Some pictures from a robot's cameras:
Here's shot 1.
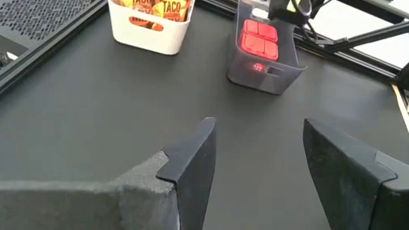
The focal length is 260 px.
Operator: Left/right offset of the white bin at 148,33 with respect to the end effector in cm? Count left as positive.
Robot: 16.2
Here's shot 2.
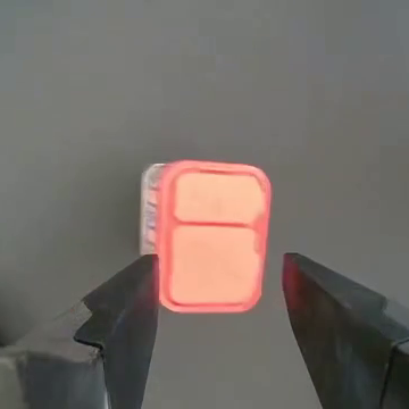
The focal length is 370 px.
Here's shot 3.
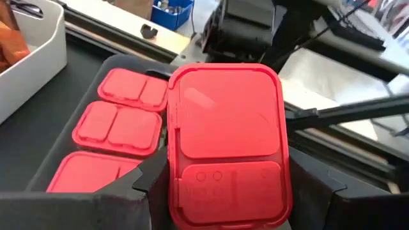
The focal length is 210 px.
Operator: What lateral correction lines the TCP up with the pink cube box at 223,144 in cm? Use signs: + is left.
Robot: 0.4
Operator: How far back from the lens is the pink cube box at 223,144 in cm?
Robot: 7.8
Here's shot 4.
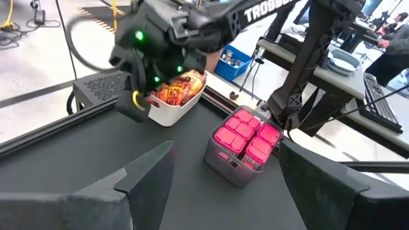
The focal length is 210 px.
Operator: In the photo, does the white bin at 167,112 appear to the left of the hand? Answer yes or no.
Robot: yes
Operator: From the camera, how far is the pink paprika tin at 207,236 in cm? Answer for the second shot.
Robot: 15.9
